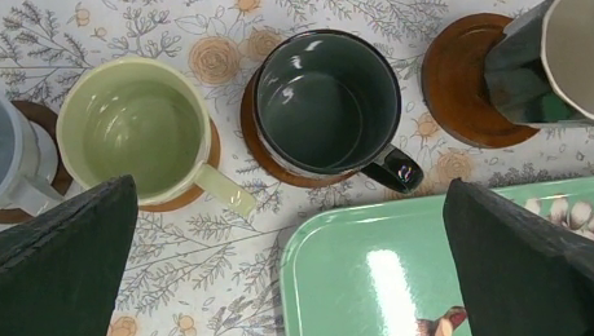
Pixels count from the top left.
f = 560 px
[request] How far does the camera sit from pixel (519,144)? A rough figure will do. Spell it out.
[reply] forty-four centimetres
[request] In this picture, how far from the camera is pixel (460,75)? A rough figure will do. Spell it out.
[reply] forty-three centimetres
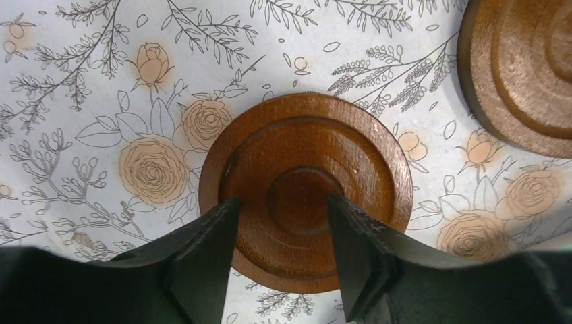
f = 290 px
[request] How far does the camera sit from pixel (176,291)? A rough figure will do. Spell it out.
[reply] six centimetres
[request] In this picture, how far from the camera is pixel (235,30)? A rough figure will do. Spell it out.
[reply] fourteen centimetres
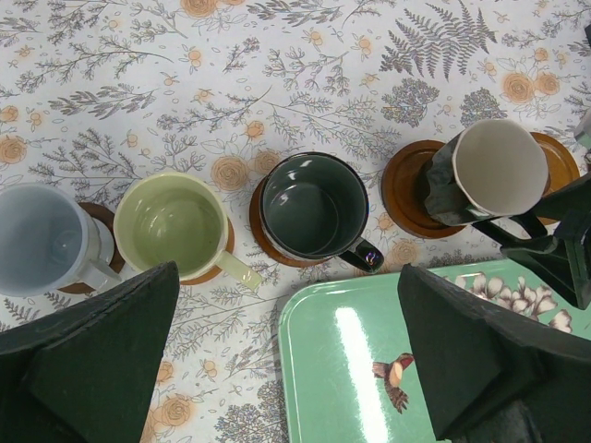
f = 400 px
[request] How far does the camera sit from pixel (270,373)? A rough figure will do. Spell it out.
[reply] thirty-nine centimetres
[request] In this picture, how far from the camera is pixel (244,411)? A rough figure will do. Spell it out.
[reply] thirty-nine centimetres
